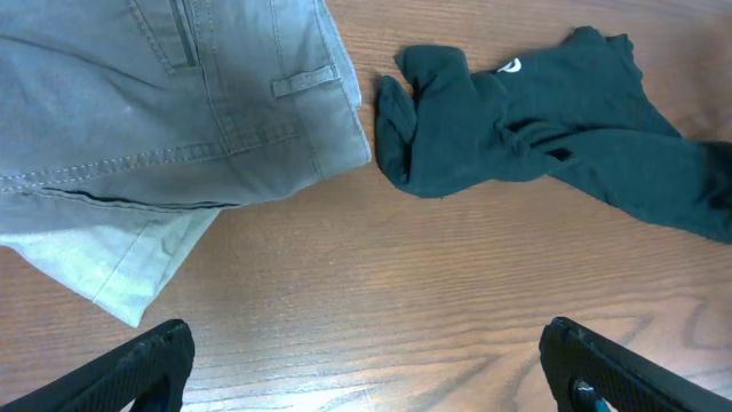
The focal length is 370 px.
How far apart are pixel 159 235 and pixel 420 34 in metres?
0.294

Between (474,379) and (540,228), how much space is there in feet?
0.510

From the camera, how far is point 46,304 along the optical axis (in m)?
0.233

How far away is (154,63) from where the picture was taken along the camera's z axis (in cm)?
19.9

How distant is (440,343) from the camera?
306 mm

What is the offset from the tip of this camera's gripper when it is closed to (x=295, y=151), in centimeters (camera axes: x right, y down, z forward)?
(-4.6, -6.9, 14.3)

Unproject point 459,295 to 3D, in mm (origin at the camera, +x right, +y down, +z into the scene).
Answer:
(78, 77, 320)

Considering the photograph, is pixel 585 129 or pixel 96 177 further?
pixel 585 129

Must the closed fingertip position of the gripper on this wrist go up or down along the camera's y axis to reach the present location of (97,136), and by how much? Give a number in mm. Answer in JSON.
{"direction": "up", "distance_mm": 67}

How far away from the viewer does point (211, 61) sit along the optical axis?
0.220m

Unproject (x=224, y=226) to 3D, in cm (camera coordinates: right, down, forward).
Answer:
(-10.7, 1.4, 27.6)

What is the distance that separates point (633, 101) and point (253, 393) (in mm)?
507

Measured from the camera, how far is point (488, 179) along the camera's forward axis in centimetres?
35.4

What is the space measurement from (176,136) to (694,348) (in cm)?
52.0

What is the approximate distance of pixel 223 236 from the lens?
10.78 inches

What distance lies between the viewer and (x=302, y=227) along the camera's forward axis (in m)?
0.293

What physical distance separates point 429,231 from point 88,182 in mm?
241

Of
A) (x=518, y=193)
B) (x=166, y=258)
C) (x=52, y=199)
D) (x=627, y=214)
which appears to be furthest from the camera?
(x=627, y=214)

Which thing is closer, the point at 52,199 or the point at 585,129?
the point at 52,199

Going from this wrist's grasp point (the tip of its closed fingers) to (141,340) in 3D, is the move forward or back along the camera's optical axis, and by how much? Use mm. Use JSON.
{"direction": "back", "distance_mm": 17}

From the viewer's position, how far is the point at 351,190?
312 millimetres

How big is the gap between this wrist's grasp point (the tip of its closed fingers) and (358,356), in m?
0.206

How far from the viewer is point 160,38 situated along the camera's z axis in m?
0.198

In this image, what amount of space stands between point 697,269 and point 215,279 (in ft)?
1.649

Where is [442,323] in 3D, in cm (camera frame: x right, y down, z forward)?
(6.1, 9.7, 31.0)

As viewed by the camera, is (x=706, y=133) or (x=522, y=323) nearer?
(x=522, y=323)

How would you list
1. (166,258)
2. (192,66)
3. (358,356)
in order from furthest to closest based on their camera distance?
(358,356) > (166,258) > (192,66)
